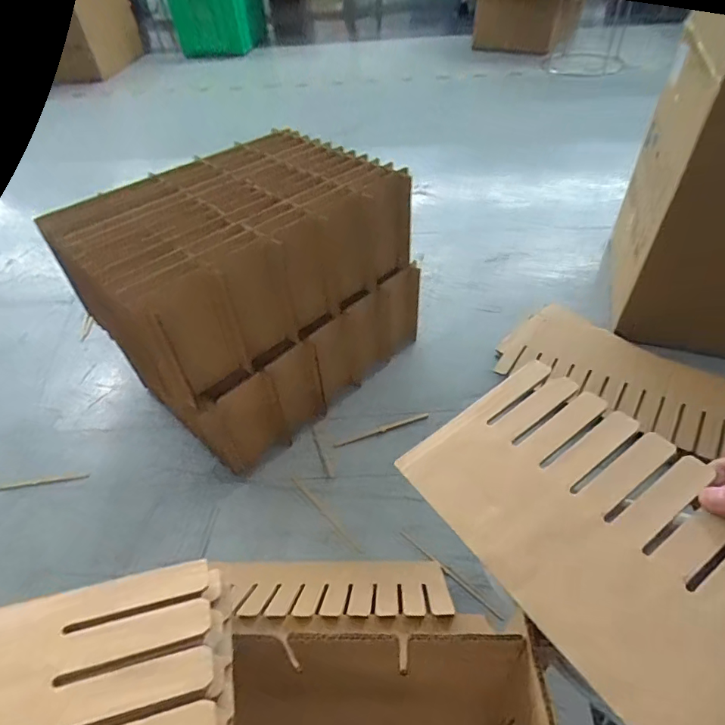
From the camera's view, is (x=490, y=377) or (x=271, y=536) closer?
(x=271, y=536)

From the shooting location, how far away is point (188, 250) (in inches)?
23.47

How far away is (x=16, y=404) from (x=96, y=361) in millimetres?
161

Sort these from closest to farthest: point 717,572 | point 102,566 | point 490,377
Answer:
1. point 717,572
2. point 102,566
3. point 490,377

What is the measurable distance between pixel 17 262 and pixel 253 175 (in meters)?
1.00

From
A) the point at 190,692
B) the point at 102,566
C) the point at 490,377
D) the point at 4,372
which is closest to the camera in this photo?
the point at 190,692

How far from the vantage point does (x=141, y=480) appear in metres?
0.77

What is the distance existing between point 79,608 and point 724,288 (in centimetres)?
99.8

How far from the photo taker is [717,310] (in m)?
0.84

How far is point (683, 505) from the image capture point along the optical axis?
328mm

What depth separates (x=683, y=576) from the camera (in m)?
0.30

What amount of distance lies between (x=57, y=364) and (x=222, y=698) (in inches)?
35.95

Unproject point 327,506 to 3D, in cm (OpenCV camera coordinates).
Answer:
(-5.4, 22.3, 71.6)

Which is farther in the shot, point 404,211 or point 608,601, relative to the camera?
point 404,211

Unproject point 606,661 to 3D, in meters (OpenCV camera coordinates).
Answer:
(0.145, 0.178, 0.276)

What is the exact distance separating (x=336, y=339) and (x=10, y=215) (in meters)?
1.50

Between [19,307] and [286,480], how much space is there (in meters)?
0.86

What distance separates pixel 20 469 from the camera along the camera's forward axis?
80.0 cm

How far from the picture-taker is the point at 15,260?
132.1cm

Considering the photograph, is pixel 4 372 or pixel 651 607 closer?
pixel 651 607

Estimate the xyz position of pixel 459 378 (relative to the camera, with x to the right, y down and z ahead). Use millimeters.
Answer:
(186, 31, 886)

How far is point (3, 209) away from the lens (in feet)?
5.37

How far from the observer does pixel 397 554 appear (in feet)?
2.15
